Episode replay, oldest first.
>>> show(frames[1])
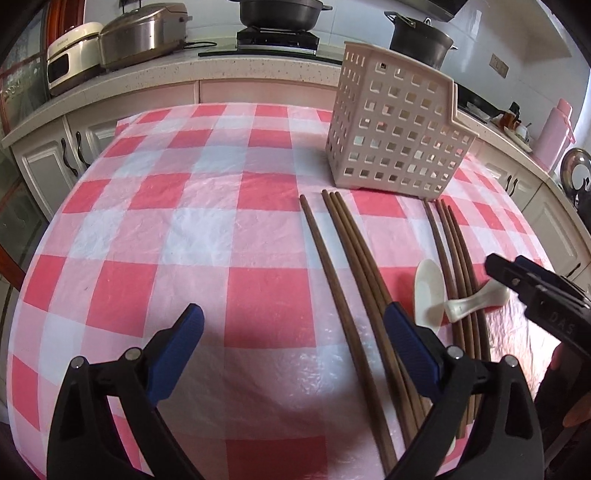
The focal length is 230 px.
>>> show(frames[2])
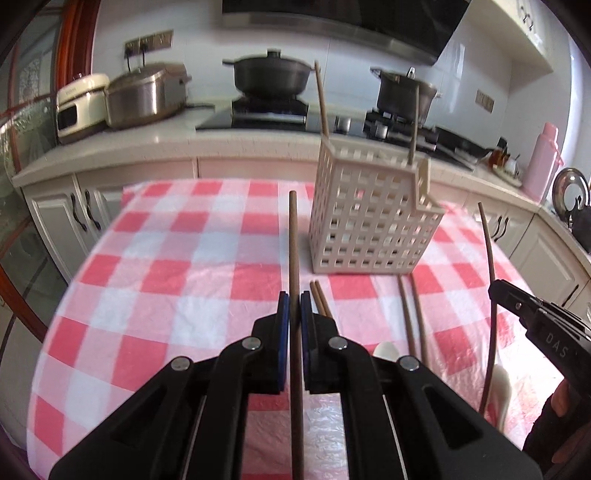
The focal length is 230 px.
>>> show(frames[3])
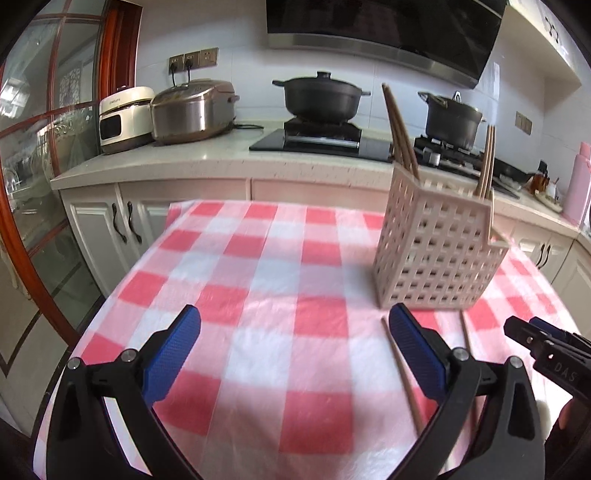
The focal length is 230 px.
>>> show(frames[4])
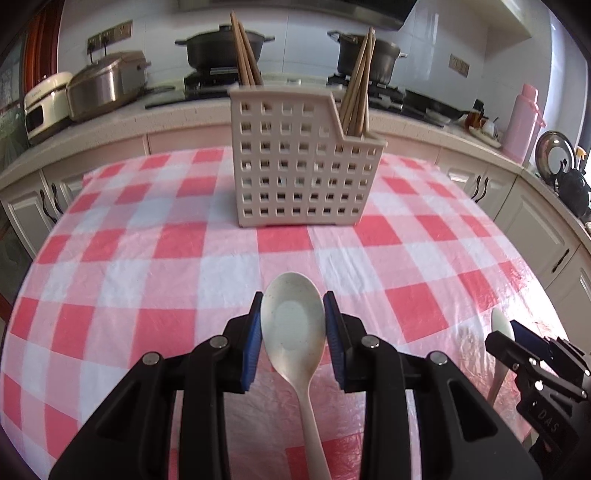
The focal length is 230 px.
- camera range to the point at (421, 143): 19.0 inches
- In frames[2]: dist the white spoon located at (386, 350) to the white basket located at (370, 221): 5.0 inches
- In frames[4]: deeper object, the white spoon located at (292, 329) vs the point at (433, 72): the point at (433, 72)
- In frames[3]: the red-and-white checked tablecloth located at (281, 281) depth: 10.8 inches
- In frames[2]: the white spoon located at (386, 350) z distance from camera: 6.8 inches
